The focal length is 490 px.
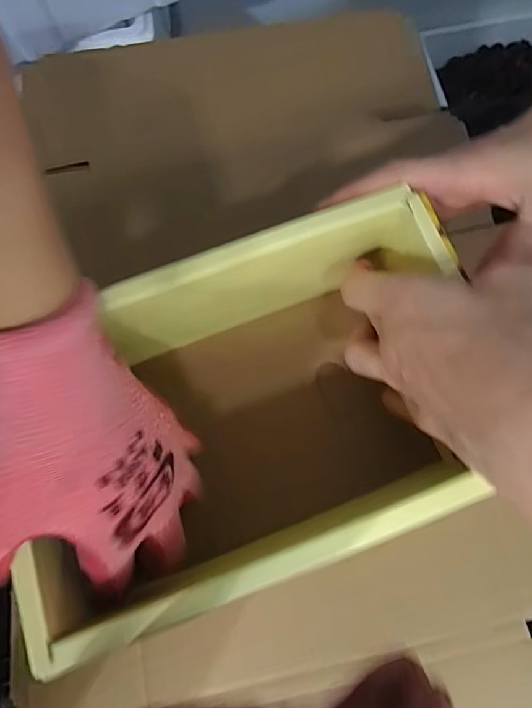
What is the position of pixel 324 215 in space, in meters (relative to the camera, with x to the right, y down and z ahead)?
(0.029, -0.069, 0.236)

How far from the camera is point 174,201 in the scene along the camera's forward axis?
1.231ft

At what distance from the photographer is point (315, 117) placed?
1.220 ft

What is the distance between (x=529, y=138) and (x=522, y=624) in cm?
27.2

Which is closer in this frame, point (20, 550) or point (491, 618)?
point (20, 550)

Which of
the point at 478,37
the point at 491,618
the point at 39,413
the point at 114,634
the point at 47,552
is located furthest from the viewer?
the point at 478,37

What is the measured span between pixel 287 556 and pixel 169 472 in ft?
0.197

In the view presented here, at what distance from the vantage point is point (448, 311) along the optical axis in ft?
0.648

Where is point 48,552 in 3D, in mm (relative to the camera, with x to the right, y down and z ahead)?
(-95, 86, 225)

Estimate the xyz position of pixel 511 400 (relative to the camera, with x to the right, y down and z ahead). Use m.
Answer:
(0.084, 0.016, 0.167)

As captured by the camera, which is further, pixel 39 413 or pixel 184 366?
pixel 184 366

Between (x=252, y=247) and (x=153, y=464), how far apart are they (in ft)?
0.353

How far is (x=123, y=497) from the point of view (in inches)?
7.70

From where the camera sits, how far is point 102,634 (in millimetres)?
197

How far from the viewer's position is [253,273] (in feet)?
0.832

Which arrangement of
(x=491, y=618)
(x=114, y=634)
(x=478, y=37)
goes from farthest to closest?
(x=478, y=37)
(x=491, y=618)
(x=114, y=634)

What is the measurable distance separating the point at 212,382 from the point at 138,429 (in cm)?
11.4

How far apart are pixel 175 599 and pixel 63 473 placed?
0.218ft

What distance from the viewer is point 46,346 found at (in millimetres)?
170

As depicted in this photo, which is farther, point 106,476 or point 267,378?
point 267,378

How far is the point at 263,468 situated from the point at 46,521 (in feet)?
0.527

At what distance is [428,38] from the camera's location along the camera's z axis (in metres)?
1.206

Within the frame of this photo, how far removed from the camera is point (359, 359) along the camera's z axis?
0.867 ft
